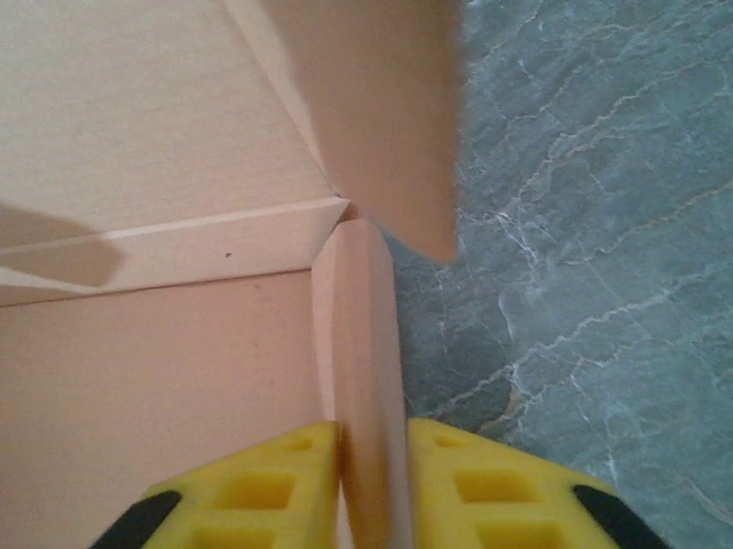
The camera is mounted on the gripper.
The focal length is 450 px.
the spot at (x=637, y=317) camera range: 4.7 inches.
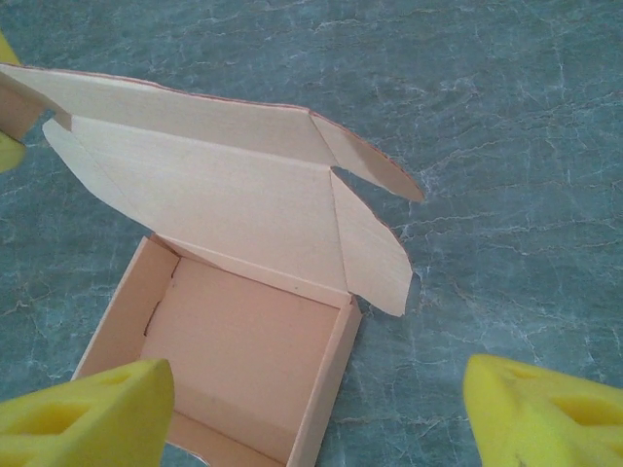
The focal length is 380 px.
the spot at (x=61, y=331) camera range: 11.6 inches.
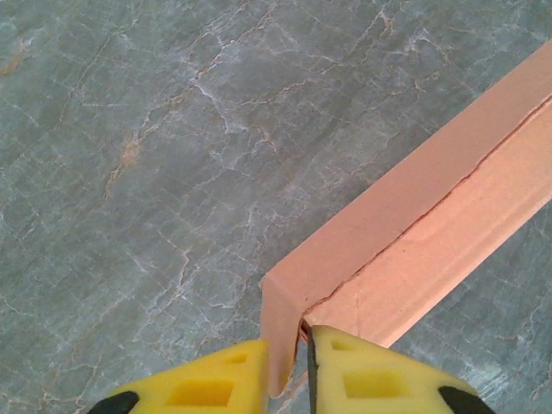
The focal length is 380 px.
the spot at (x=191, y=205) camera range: 9.0 inches.
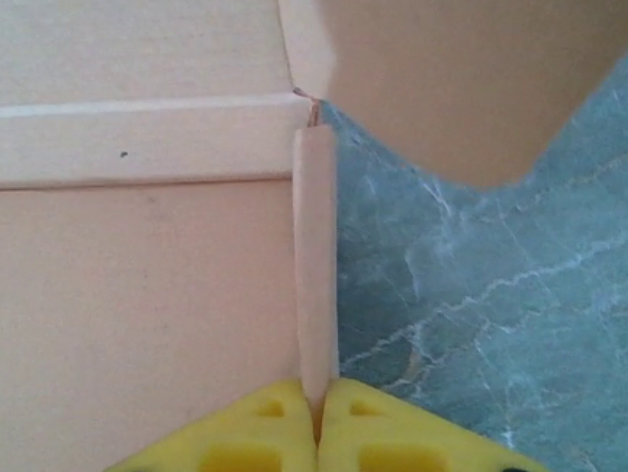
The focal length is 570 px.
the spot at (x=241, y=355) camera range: 5.0 inches.
